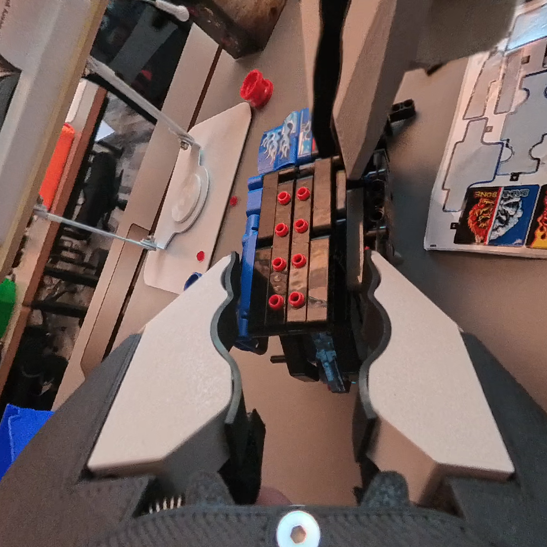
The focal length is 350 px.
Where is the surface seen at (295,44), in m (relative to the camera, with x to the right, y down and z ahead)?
(0.026, -0.229, 0.366)

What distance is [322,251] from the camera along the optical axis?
135 millimetres

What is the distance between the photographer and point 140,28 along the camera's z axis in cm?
108.4

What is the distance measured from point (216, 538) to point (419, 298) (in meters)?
0.080

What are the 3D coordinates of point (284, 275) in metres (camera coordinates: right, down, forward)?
(0.006, 0.001, 0.138)

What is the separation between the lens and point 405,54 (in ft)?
0.369

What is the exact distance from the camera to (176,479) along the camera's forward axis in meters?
0.064

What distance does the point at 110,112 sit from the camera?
4572mm

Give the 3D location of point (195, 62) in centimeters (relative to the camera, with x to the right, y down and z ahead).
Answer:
(-11.7, -33.1, 58.5)

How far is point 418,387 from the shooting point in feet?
0.238

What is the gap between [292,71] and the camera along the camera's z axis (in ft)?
1.166

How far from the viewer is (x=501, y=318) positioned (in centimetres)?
15.4

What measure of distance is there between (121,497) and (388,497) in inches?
1.72

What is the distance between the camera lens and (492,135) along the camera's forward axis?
18.2cm
